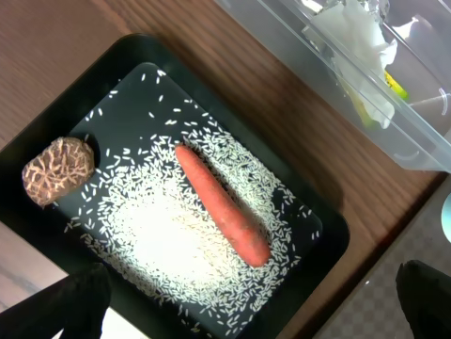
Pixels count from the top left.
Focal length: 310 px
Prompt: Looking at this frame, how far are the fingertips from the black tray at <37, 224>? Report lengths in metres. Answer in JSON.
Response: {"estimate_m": 0.254}

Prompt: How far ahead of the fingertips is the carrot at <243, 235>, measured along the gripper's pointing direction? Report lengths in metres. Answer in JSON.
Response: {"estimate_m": 0.152}

